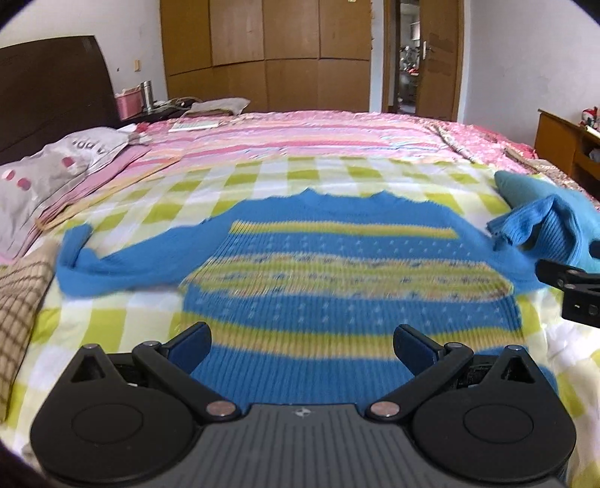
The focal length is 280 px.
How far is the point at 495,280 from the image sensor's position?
0.253m

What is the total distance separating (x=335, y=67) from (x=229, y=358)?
89.71 inches

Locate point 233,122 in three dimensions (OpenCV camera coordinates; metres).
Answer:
(-0.276, -0.557, 1.007)

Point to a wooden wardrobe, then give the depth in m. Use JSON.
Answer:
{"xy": [266, 52], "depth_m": 1.695}

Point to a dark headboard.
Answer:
(49, 86)

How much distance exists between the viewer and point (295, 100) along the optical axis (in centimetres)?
196.6

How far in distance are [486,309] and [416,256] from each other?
10.0 cm

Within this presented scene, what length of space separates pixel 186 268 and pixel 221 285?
49mm

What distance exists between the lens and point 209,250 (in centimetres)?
30.3

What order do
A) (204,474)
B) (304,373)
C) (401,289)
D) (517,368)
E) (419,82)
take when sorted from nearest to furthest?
(204,474), (517,368), (304,373), (401,289), (419,82)

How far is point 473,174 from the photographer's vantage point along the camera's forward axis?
1.692 feet

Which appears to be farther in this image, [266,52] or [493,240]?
[266,52]

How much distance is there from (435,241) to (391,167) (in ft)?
0.896

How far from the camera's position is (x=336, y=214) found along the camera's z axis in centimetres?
35.7

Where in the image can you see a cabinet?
[563, 142]

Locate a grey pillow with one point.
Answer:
[45, 176]

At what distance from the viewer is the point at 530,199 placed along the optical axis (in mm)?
329

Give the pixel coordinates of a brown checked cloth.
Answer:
[18, 300]

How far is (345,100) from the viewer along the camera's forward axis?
78.22 inches

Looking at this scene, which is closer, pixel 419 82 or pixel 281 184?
pixel 281 184

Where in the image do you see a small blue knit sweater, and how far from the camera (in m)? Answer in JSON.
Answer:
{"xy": [337, 270], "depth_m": 0.281}

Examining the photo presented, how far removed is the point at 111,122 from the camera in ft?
3.411

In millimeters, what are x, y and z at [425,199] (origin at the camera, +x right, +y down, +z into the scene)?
(197, -99, 409)
